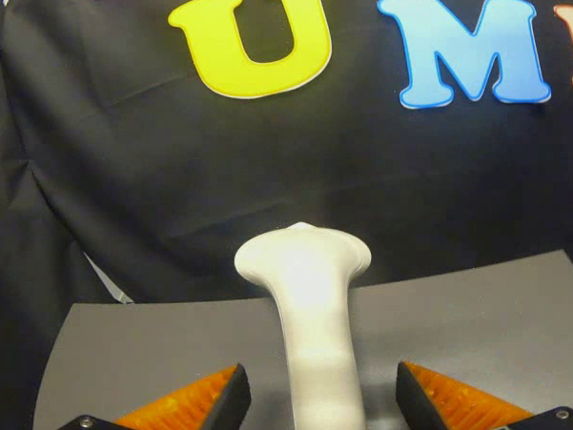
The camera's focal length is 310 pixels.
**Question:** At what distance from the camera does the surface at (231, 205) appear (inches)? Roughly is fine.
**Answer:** 27 inches.

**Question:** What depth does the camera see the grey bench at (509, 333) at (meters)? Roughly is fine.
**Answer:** 0.17 meters.

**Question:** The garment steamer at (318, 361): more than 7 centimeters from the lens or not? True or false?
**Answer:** True.

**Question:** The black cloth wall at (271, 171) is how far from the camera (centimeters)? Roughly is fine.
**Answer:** 64 centimeters.

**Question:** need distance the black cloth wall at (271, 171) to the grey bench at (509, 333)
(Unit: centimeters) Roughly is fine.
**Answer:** 55 centimeters.

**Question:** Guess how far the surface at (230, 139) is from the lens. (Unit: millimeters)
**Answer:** 602 millimeters.

